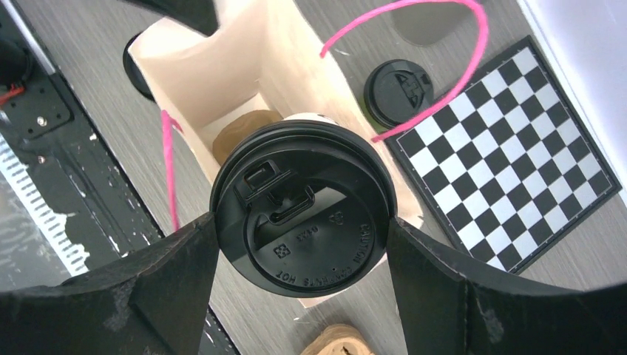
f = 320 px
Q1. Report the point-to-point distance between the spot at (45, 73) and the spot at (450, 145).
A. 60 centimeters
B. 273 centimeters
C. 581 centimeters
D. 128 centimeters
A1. A

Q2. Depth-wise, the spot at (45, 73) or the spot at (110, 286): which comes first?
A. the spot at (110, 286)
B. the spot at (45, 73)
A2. A

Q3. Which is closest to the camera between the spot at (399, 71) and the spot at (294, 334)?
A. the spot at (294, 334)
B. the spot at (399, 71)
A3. B

